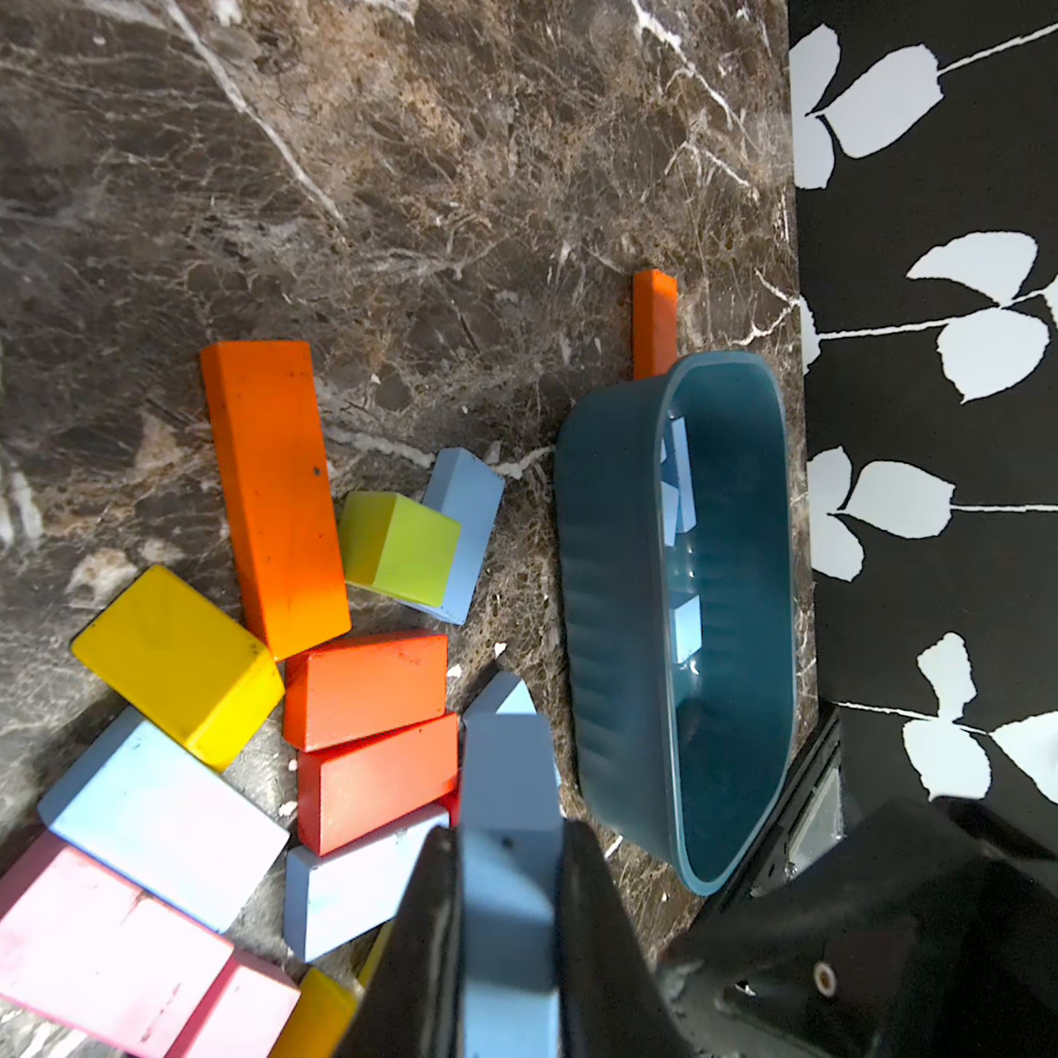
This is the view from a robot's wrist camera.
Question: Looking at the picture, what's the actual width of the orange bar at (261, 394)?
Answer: 3.0 cm

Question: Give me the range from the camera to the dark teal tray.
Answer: 26.9 cm

